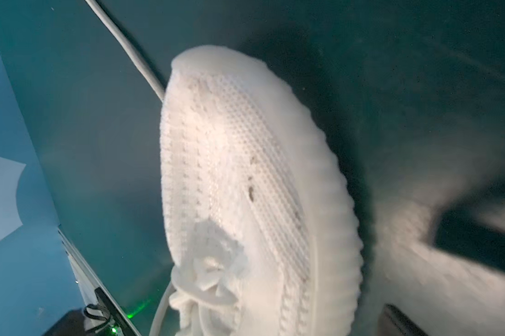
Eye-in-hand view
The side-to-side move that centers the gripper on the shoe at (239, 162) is 6 millimeters to the right.
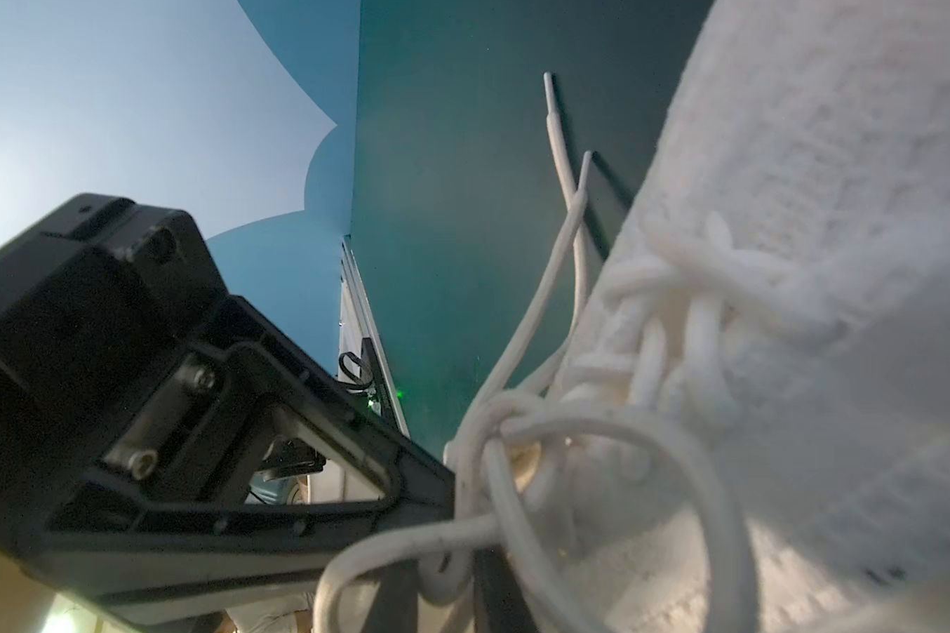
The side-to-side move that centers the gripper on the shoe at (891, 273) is 61 millimeters to the right.
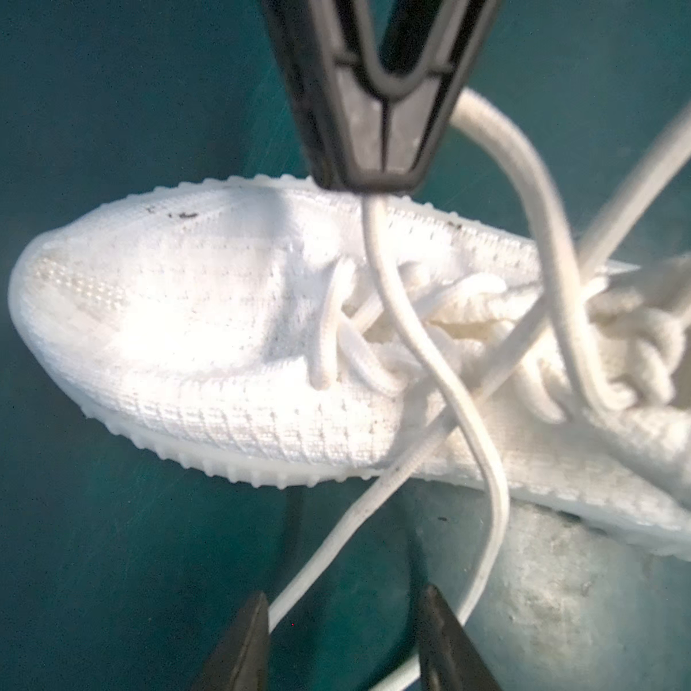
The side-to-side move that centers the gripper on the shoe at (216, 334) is 34 millimeters to the left.
